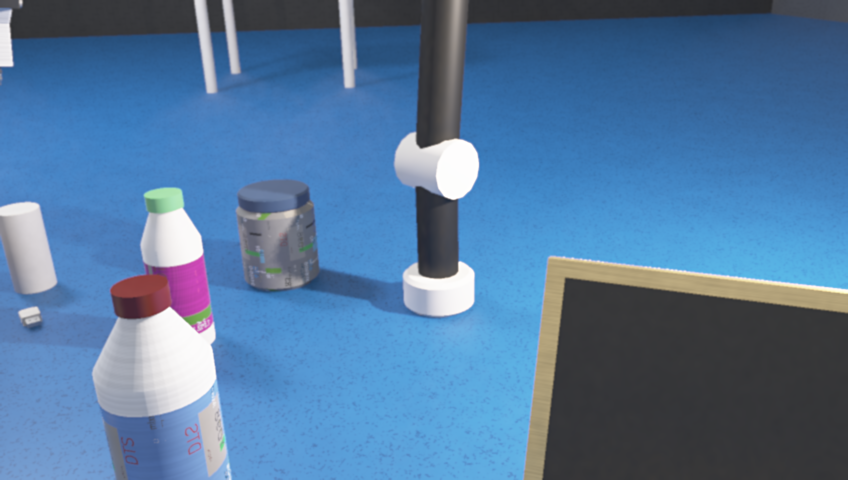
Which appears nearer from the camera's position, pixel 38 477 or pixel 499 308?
pixel 38 477

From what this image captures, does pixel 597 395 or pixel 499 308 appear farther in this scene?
pixel 499 308

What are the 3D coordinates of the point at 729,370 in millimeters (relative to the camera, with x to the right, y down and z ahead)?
(133, 57, 310)

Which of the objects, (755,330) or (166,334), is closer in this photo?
(755,330)

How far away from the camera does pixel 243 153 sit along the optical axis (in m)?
1.30

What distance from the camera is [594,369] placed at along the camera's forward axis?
1.081 feet

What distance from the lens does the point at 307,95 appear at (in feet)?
6.16

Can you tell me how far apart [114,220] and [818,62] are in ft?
6.91

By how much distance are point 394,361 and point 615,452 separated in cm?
30.3

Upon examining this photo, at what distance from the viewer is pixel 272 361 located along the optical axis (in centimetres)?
61.2

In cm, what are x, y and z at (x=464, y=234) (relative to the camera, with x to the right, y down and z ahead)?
(5.0, -0.7, 88.6)

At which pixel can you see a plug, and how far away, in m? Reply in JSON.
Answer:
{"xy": [30, 317], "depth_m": 0.686}

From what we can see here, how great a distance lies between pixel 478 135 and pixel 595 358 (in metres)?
1.09

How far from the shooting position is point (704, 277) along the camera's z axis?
315 millimetres

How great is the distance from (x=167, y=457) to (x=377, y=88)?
164.9 centimetres

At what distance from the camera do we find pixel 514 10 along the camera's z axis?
392.6cm

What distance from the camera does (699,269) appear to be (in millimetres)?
768

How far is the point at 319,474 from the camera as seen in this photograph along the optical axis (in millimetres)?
474
